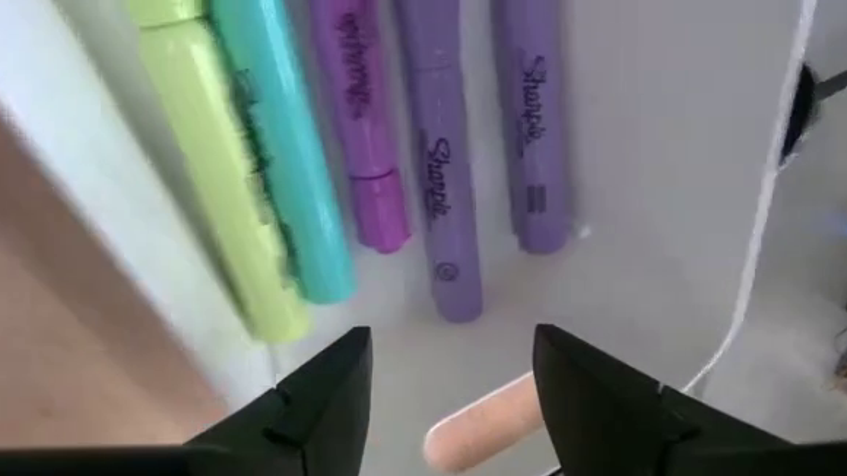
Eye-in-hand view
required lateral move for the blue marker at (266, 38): Left
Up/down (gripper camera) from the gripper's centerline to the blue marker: Up
